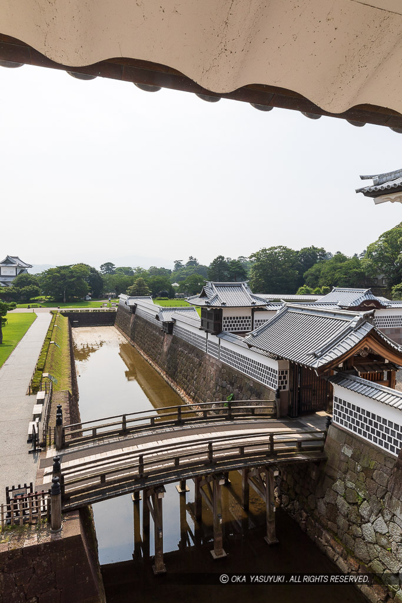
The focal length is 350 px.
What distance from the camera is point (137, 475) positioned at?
27.9ft

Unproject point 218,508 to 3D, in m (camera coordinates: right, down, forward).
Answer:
(0.46, 5.36, 9.14)

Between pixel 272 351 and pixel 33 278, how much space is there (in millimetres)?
63002

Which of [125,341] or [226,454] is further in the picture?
[125,341]

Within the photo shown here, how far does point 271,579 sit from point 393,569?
9.09 feet

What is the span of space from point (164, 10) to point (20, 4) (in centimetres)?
46

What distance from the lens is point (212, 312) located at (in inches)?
696

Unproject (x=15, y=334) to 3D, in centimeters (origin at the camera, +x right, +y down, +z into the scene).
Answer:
(-1647, 289, 3127)

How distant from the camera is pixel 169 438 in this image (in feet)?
34.4

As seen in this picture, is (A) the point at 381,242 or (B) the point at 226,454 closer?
(B) the point at 226,454

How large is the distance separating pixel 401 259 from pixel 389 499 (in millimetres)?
39090

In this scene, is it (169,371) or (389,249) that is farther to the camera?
(389,249)

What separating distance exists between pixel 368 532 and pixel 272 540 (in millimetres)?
2609

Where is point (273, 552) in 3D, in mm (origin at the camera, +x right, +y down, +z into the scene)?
(1905, 6551, 9211)

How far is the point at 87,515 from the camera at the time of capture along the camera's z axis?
8.54 m

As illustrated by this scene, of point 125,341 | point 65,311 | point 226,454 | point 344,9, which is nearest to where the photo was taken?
point 344,9

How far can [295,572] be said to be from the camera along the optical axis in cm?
857

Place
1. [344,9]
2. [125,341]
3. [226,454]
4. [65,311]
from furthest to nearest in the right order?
1. [65,311]
2. [125,341]
3. [226,454]
4. [344,9]

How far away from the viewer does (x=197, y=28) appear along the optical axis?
1.31m

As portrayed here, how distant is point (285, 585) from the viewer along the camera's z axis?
8359mm

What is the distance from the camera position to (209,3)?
1.21 metres

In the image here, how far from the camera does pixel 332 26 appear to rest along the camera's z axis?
1.37m

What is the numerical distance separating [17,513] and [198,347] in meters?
13.7
